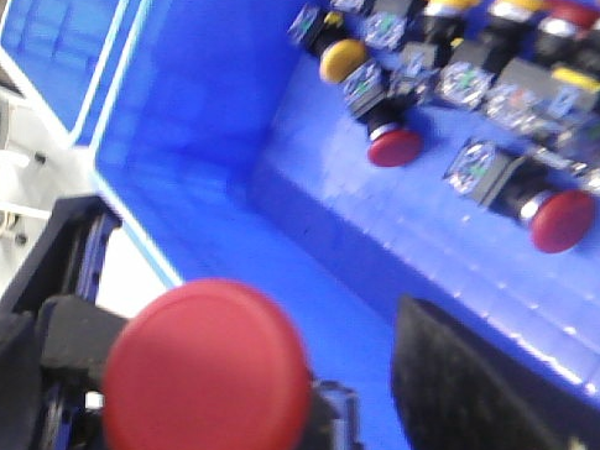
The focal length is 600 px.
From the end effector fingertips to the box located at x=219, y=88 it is 42.1 cm.
